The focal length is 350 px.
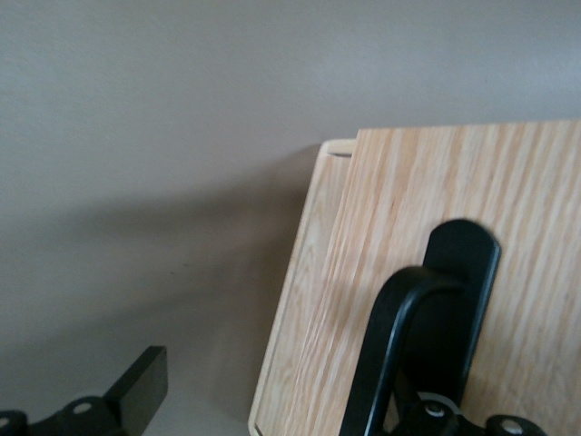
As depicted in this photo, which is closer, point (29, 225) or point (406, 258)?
point (406, 258)

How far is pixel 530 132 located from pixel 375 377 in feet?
0.37

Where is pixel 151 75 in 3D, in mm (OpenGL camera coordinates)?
(-119, 124, -294)

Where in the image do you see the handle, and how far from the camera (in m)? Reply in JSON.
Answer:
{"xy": [390, 355], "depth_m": 0.123}

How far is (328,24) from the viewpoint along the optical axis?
0.36 m

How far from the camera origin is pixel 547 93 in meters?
0.58

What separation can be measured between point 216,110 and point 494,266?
270 millimetres

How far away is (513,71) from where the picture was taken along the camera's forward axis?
0.53 meters

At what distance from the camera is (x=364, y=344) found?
133mm

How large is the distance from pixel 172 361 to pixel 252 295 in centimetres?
10.2

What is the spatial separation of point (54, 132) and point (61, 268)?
0.357ft

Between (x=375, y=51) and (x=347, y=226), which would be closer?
(x=347, y=226)

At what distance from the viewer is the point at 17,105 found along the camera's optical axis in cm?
25.6

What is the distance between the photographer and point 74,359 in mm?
304

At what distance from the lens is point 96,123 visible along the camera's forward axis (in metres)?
0.28

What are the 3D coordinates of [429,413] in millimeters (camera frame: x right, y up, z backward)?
(38, -54, -98)

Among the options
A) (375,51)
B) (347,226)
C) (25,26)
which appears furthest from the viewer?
(375,51)

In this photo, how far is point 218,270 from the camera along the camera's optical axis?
0.35 m
